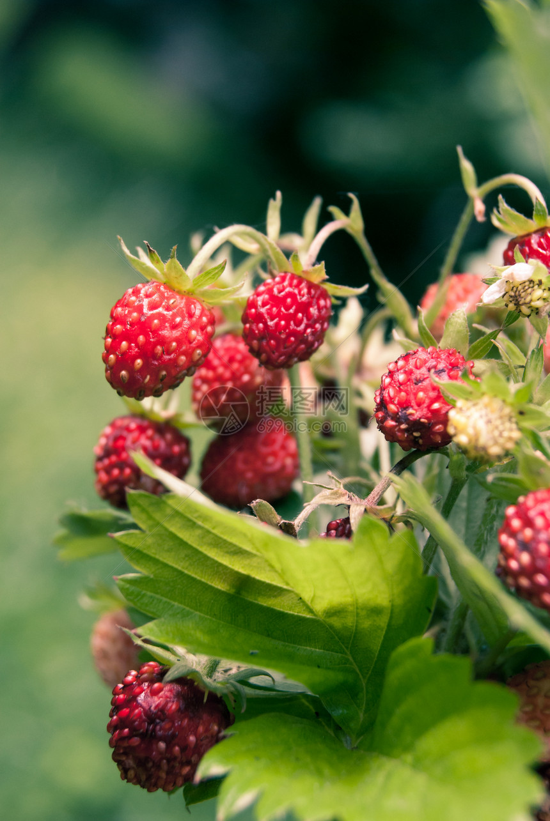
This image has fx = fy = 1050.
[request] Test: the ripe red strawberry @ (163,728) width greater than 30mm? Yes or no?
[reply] No
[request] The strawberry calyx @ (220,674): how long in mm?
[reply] Roughly 22mm.
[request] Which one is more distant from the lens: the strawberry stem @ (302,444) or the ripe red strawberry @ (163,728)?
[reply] I'd go with the strawberry stem.
